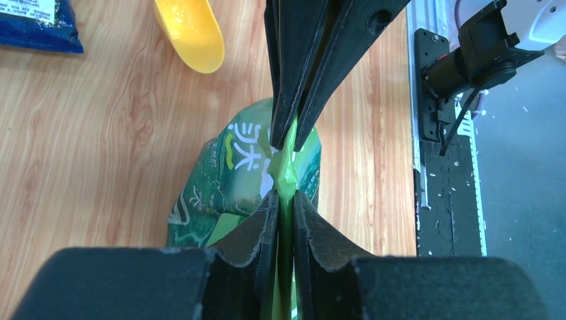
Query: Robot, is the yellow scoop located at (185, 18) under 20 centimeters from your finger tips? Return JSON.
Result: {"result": false}
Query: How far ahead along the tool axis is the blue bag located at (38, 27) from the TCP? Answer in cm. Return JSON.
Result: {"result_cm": 16.6}
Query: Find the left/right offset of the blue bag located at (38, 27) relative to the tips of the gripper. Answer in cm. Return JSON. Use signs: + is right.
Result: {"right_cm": -21.5}
